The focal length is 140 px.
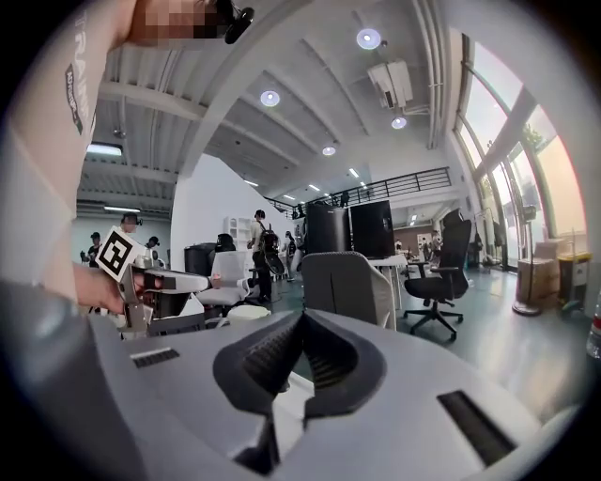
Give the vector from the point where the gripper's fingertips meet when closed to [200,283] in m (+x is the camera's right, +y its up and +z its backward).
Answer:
(-0.172, -0.020, -0.105)

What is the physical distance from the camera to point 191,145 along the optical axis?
1.402 meters

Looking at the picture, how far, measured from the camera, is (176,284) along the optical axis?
0.589 feet

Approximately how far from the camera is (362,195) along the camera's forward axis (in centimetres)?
614.4

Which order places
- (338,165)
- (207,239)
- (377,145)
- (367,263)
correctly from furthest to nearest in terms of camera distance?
(338,165), (377,145), (207,239), (367,263)

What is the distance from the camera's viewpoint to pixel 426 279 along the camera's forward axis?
116.0 cm

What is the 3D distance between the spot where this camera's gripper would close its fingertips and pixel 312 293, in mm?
600

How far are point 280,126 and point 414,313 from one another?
724.7 cm

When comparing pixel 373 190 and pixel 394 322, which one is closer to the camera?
pixel 394 322

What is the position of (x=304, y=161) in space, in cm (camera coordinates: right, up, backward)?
(9.5, 467.2, -761.6)

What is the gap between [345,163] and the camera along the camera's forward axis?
20.775 feet

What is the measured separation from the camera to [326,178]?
711.4cm

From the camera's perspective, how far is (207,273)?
80.94 inches

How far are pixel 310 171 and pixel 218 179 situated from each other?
18.359 ft

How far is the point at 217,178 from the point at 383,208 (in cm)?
383.6

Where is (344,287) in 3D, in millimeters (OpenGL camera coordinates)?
(171, -195, -564)

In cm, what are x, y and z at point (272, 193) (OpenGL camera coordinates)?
(-205.8, 321.8, -926.0)

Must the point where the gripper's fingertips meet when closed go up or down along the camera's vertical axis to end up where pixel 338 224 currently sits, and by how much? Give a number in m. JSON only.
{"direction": "up", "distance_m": 0.193}

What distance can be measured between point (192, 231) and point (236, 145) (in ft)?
17.483

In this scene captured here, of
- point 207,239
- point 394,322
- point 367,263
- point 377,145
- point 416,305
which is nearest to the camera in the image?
point 367,263

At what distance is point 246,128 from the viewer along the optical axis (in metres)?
4.900

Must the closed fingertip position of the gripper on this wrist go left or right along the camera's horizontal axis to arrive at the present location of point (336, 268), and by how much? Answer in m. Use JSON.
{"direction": "right", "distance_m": 0.146}

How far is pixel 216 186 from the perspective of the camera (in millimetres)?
3154

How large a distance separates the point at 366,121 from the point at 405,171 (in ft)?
8.438

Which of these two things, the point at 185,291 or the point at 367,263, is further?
the point at 367,263

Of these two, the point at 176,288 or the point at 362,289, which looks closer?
the point at 176,288

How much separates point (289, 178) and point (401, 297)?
8374 mm
